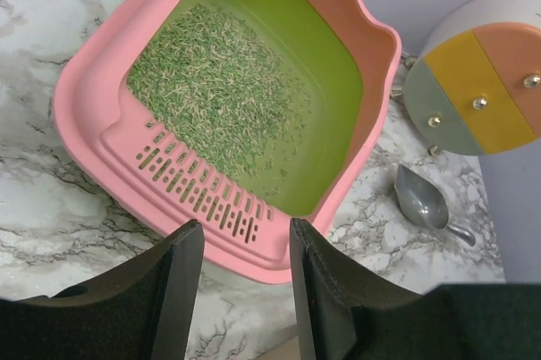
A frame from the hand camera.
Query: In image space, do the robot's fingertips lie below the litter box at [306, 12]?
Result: Yes.
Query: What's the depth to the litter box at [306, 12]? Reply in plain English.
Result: Estimated at 46.4 cm.
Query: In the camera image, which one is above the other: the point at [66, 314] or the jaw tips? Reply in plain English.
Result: The jaw tips appear above the point at [66, 314] in the camera image.
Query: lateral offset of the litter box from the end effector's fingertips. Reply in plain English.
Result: Close to 6.9 cm right.
